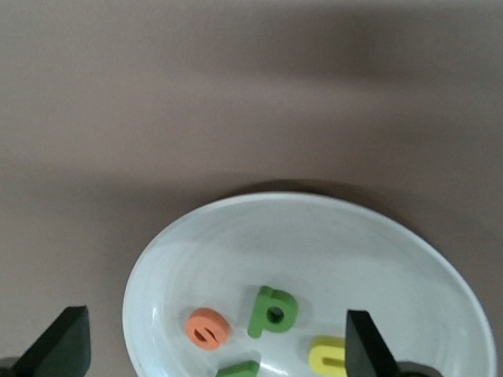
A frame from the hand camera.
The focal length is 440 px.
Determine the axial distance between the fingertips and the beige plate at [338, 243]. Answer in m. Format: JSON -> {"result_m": 0.064}
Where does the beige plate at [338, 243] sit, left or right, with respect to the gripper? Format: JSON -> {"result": "right"}
